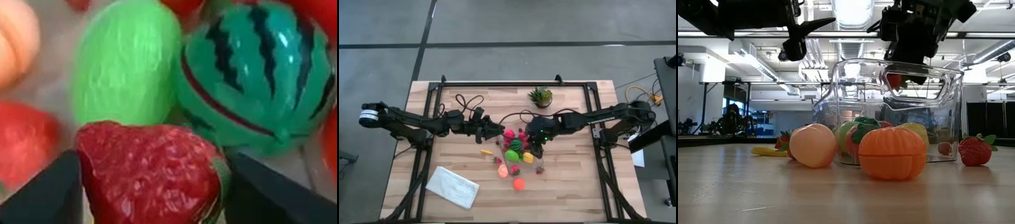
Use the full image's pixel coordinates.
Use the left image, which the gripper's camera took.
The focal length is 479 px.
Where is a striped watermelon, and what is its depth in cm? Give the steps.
Pixel: (257, 78)
Endpoints: (192, 32), (318, 122)
Size in the image = sqrt((318 - 192)^2 + (122 - 32)^2) = 155 px
Physical size ≈ 5.8 cm
Distance = focal length * physical size / size in the image = 479 * 5.8 / 155 = 17.9 cm
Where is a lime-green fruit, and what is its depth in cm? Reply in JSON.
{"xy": [125, 62], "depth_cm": 19.7}
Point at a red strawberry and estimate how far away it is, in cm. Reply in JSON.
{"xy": [150, 189], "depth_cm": 9.4}
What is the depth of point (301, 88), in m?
0.164
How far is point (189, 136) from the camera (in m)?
0.103
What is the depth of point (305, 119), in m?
0.167
